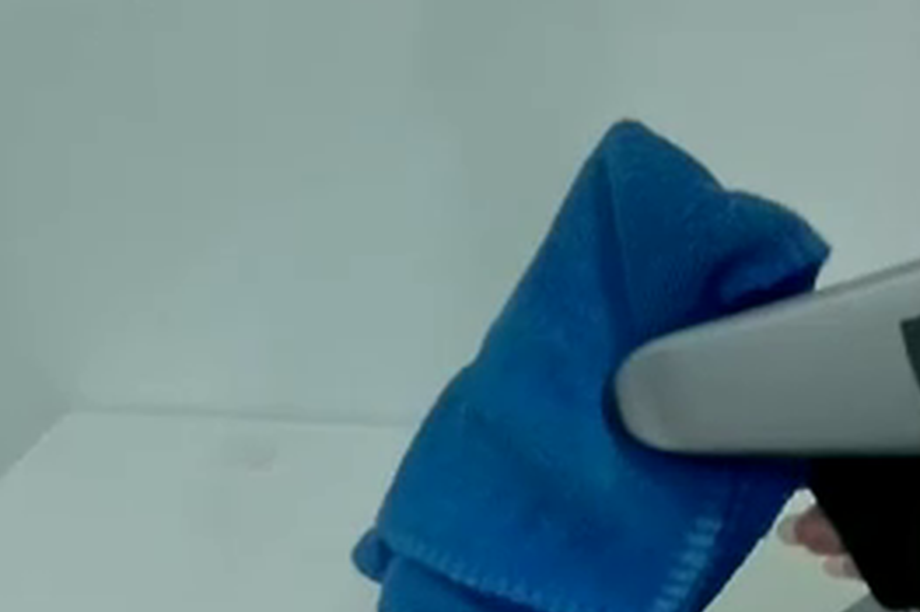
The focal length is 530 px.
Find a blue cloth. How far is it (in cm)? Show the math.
Pixel: (526, 519)
Opposite edges: (485, 351), (767, 527)
Apparent size = √((767 - 485)² + (527 - 351)²) = 332 px
Real size ≈ 7.3 cm
Depth = focal length · real size / apparent size = 530 · 7.3 / 332 = 11.7 cm
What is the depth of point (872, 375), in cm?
6.9
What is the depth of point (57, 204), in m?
0.438
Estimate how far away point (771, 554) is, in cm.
38.3
